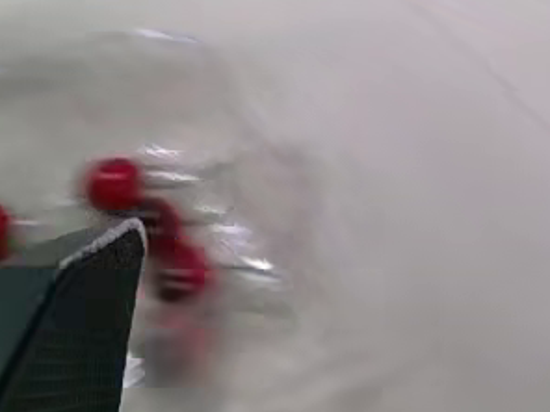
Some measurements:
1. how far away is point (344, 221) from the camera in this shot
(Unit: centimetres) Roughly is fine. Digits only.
36
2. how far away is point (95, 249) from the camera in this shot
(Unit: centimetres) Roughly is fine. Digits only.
9
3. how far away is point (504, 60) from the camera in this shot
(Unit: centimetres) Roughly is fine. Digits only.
45
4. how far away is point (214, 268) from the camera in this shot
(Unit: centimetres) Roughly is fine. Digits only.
34
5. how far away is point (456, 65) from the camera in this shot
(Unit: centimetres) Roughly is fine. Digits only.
44
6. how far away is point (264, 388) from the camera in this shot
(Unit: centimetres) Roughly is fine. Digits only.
30
